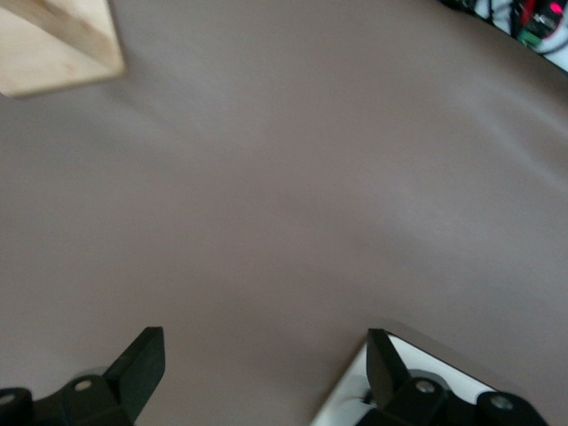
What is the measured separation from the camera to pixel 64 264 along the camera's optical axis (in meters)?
0.476

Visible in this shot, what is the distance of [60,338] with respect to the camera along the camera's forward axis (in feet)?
1.624

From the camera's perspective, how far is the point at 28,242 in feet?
1.539

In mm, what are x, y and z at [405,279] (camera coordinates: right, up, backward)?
(171, -90, -495)

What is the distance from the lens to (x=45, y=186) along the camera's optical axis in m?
0.457

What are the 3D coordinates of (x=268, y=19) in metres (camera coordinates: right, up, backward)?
(-0.023, 0.247, -0.429)

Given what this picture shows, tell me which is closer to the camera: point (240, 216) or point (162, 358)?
point (162, 358)

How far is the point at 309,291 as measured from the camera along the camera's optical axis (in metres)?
0.494

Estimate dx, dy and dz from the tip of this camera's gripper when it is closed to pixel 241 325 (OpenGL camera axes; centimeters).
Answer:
(-5.5, -9.6, -33.6)

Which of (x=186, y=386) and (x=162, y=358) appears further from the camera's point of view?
(x=186, y=386)

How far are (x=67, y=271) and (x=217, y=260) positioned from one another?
211 millimetres

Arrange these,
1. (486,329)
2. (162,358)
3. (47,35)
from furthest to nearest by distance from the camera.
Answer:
(486,329)
(47,35)
(162,358)

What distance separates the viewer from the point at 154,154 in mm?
454

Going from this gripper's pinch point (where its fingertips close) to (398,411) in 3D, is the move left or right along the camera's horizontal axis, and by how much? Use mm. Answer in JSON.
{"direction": "right", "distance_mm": 39}

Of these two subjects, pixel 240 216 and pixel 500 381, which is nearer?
pixel 240 216

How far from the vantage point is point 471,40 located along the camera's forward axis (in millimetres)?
439

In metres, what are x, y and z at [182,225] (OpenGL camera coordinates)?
(-0.143, -0.012, -0.472)

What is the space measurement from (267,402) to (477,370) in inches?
12.84

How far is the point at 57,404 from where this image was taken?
0.101 m

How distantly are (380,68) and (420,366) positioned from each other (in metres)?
0.432

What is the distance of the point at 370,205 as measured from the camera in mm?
475

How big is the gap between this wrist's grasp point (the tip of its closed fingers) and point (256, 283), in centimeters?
32.9

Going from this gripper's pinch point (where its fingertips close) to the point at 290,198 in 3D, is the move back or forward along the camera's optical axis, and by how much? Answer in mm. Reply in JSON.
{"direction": "forward", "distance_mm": 306}

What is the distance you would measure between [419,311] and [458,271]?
0.269 feet

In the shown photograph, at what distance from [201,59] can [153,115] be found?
0.316 feet

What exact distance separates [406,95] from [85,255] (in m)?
0.487

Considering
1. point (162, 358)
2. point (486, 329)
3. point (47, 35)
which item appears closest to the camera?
point (162, 358)
